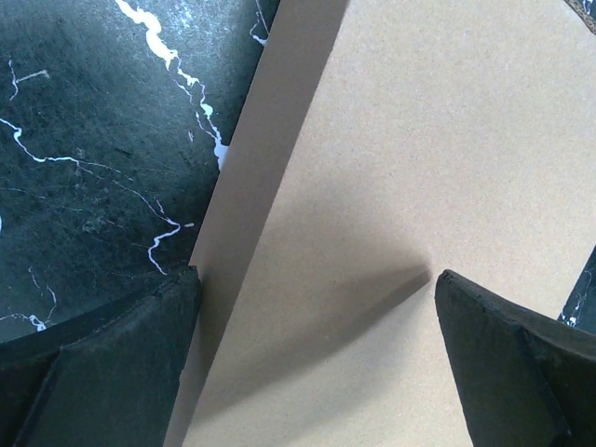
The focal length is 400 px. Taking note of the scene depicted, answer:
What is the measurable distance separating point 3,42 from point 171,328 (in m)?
0.10

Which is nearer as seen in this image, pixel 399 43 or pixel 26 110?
pixel 399 43

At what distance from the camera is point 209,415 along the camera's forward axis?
0.13 meters

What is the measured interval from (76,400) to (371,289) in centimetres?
9.4

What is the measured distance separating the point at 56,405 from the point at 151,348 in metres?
0.04

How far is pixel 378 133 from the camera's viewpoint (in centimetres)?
12.2

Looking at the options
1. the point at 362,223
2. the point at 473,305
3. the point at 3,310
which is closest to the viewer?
the point at 473,305

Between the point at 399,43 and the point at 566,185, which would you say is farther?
the point at 566,185

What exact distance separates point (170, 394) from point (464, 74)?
136 millimetres

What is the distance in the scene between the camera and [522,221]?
0.16m

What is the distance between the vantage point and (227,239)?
0.459 feet

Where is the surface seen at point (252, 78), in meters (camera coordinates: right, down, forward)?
(-0.018, -0.058, 0.162)

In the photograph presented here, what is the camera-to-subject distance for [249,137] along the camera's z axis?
0.15 meters

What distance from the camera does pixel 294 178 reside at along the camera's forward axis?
0.12m

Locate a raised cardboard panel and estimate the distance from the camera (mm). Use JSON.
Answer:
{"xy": [420, 168], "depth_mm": 132}

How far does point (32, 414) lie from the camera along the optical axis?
6.5 cm

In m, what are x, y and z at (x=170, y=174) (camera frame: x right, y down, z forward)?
(-0.050, -0.019, 0.162)

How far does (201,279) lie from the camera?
0.496 feet
